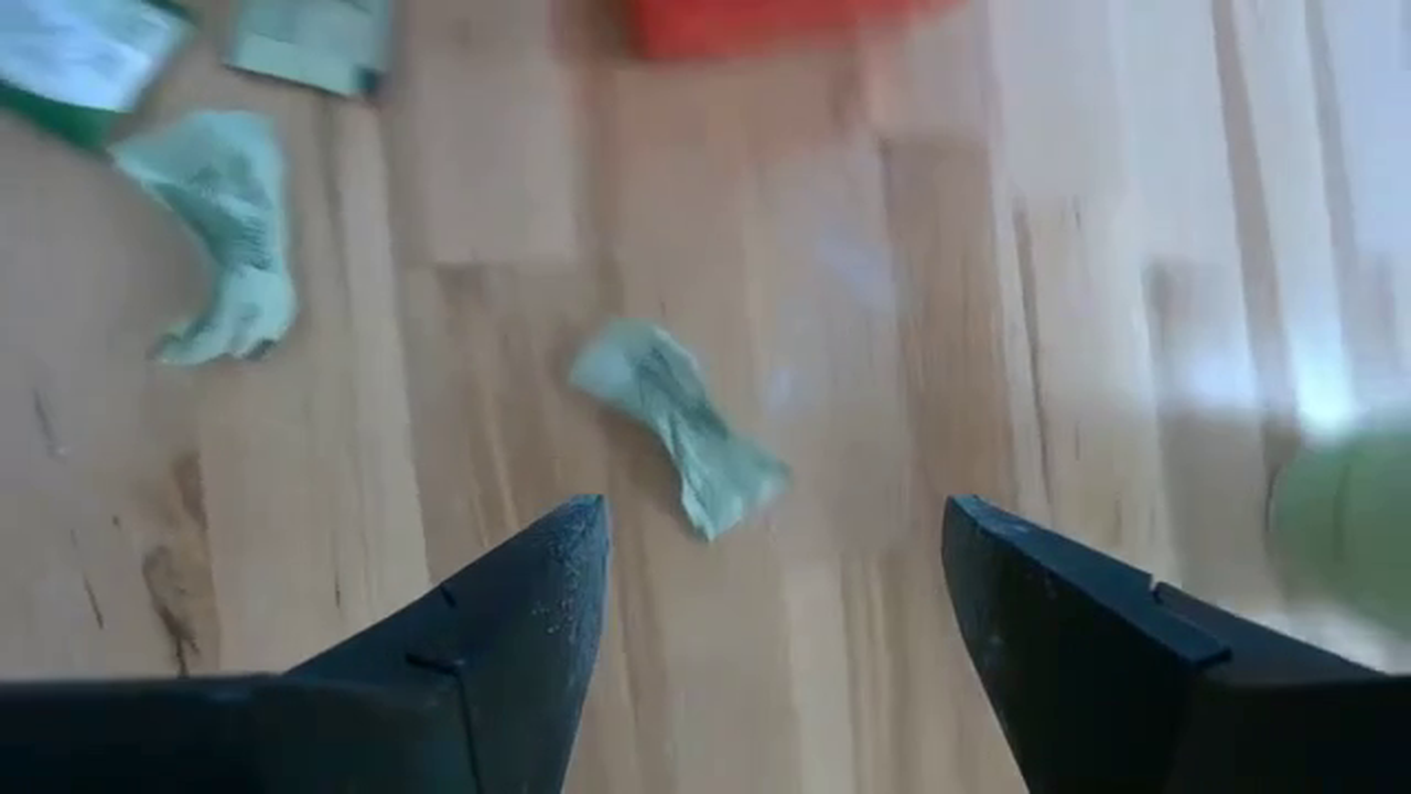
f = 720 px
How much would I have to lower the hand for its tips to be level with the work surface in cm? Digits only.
8.1
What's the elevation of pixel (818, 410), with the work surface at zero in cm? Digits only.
0.0
